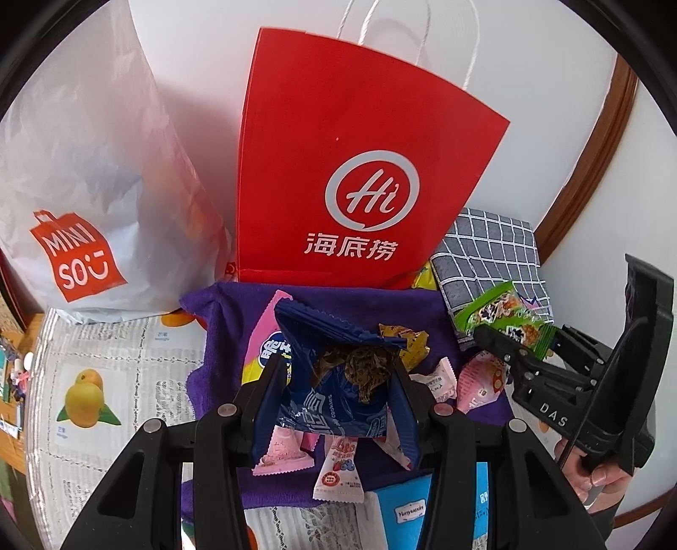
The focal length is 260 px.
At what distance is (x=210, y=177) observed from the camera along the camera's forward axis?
10.79 inches

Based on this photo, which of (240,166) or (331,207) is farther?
(331,207)

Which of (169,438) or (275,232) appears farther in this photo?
(275,232)

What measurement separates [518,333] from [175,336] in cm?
31.2

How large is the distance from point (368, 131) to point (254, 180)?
0.302 ft

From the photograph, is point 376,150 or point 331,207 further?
point 331,207

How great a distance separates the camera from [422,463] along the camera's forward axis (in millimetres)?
61

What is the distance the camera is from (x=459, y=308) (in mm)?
304

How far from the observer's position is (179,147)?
175mm

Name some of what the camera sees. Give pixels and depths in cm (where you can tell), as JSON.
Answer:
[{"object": "red paper bag", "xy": [359, 177], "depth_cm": 19.3}, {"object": "white Miniso plastic bag", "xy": [85, 190]}, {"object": "green packet", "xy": [507, 317], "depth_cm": 16.2}, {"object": "blue box", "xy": [405, 512], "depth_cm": 13.7}, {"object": "dark blue cookie packet", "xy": [334, 381], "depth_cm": 10.2}, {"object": "purple cloth", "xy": [224, 334], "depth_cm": 23.0}]

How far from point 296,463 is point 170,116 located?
374mm

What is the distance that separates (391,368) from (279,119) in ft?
0.54

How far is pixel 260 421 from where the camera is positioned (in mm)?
73

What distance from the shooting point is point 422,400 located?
80mm

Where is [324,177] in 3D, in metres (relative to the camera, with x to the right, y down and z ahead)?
(-0.008, -0.091, 0.189)

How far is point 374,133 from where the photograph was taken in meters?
0.16

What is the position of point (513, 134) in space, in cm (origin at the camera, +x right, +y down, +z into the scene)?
(30.9, -27.4, 30.3)

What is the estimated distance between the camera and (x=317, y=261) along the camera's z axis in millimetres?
266
